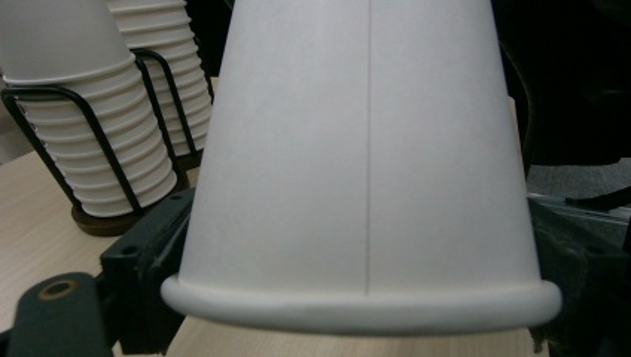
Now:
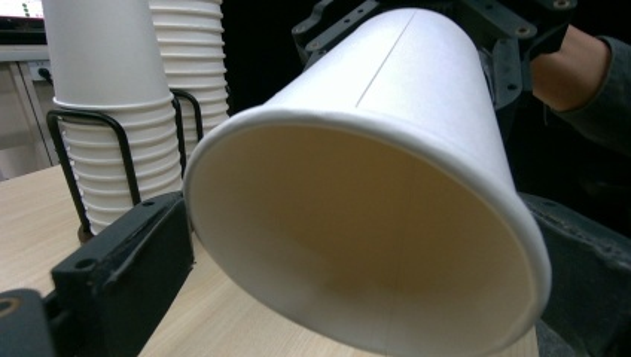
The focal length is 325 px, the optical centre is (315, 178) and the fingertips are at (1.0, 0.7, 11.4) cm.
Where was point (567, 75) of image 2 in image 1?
out of view
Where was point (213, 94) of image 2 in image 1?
[181, 48]
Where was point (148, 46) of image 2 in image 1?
[94, 6]
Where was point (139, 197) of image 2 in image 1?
[121, 170]
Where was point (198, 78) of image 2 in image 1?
[160, 32]
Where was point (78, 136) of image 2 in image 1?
[40, 114]
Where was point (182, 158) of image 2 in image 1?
[160, 123]
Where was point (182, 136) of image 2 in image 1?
[155, 99]
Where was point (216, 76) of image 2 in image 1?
[181, 28]
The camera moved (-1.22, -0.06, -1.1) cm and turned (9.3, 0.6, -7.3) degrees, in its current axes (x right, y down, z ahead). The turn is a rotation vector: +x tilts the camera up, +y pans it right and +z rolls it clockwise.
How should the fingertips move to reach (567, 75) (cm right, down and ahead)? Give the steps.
Same point in image 1: out of view, so can't triangulate
Depth ≈ 22.8 cm
Right of the camera ≈ 17.9 cm
Down from the camera ≈ -7.4 cm
Offset = (right, down, depth) - fingertips = (17.9, -7.4, 22.8) - (1.0, 0.7, 11.4) = (16.9, -8.1, 11.4) cm
Between the fingers? no
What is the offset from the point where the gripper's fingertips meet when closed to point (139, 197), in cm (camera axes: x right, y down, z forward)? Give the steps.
Same point in image 1: (121, 170)
Lens distortion: small
Corrected for the turn = (121, 170) rotated by (-9.3, -0.6, 7.3) degrees = (115, 198)
Disparity in x = 115 - 139 = -24 px
Pixels from centre = 115 - 315 = -200 px
Depth = (focal length * move right - pixels from centre * move ahead) / disparity = (325 * (-1.22) - (-200) * (-1.1)) / (-24) = (-396.5 - 220) / (-24) = -616.5 / (-24) = 25.7 cm
Right of the camera ≈ -14.1 cm
Down from the camera ≈ 1.5 cm
Offset = (right, down, depth) - fingertips = (-14.1, 1.5, 25.7) - (1.0, 0.7, 11.4) = (-15.1, 0.8, 14.3) cm
Between the fingers? no
